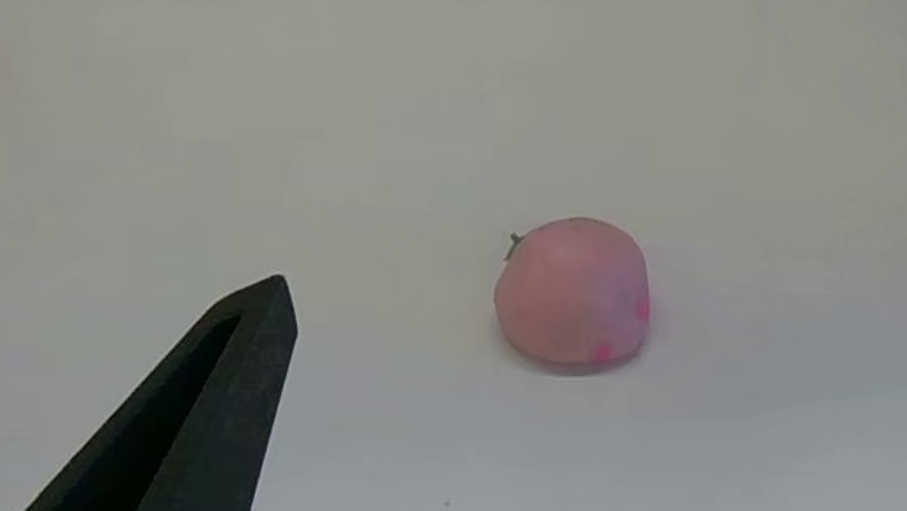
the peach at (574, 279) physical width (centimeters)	5.9
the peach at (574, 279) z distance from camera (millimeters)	339
